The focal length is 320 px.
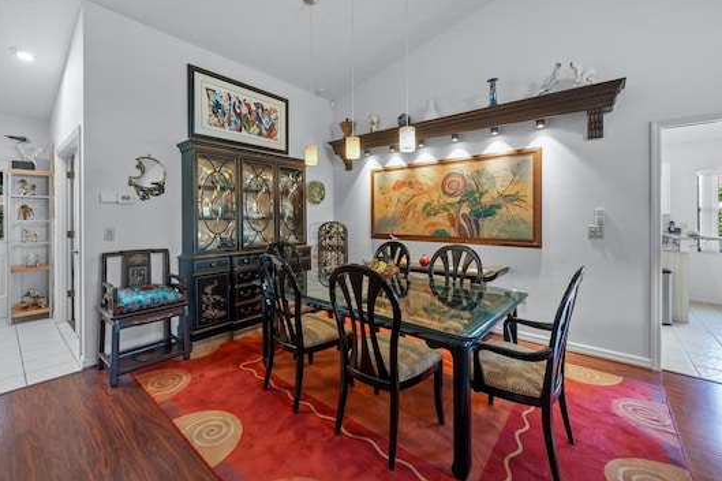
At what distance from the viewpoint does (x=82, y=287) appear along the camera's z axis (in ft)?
9.28

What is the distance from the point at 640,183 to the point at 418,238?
2199 millimetres

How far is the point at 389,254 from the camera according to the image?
352 cm

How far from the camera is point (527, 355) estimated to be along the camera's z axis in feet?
5.23

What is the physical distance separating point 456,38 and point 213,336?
420 cm

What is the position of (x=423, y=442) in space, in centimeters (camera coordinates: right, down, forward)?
(36, 116, 193)

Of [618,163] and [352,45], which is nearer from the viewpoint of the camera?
[618,163]

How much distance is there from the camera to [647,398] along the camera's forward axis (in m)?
2.34

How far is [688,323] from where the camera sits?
381 cm

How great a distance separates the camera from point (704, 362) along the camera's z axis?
2837 mm

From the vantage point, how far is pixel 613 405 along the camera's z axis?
2260mm

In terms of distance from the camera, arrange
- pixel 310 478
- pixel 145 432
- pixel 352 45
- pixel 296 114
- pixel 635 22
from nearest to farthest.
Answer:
pixel 310 478
pixel 145 432
pixel 635 22
pixel 352 45
pixel 296 114

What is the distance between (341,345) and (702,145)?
592 centimetres

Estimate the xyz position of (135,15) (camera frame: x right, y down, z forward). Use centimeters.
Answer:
(-203, -203, 286)

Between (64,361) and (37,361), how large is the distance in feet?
0.79

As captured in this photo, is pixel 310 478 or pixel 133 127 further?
pixel 133 127

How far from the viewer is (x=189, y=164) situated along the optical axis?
318 centimetres

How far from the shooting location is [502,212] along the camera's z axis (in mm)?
3437

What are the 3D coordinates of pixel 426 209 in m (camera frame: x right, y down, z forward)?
(0.81, -0.39, 3.99)

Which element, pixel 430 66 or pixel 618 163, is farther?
pixel 430 66

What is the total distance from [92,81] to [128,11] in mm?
717

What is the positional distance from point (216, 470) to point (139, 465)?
44 cm

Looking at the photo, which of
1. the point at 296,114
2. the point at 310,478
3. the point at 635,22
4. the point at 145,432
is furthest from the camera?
the point at 296,114
